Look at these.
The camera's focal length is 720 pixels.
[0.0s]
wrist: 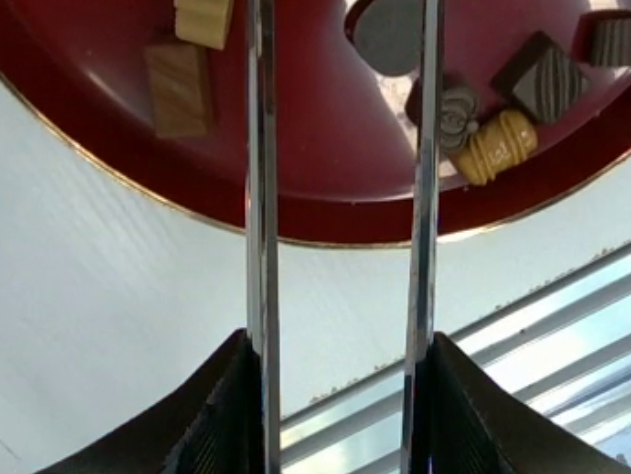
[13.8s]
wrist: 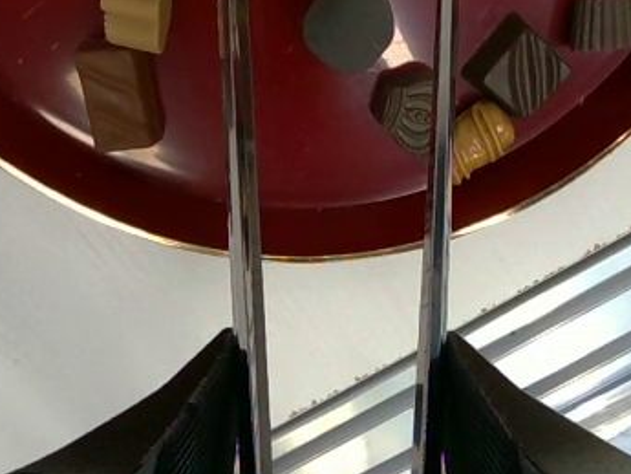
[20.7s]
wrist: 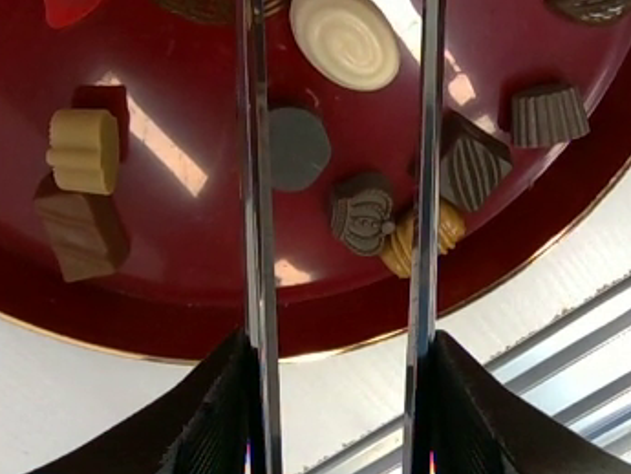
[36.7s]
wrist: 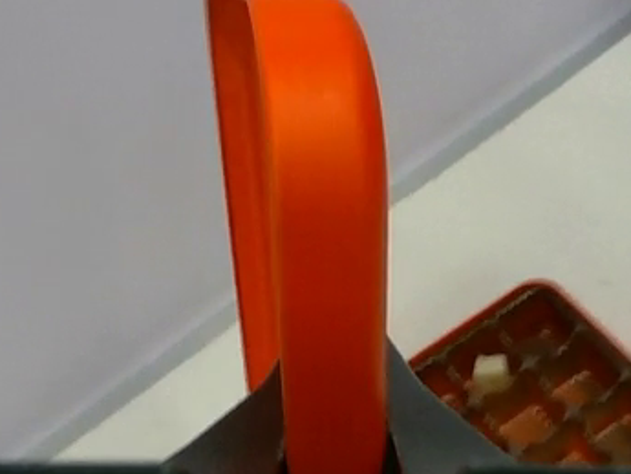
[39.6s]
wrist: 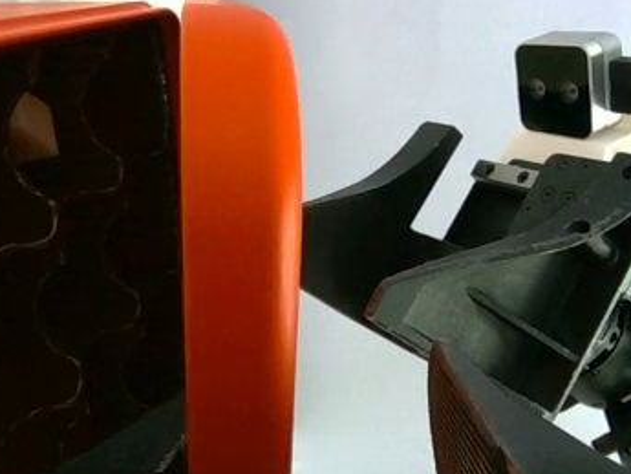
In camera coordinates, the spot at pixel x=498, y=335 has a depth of 24 cm.
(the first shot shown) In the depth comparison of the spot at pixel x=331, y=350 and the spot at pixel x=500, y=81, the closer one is the spot at pixel x=500, y=81.
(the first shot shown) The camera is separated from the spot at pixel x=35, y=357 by 31 cm.
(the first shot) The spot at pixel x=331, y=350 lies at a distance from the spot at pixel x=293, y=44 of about 13 cm.
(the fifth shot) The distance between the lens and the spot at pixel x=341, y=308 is 32 cm.
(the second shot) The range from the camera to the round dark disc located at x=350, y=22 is 22 cm.
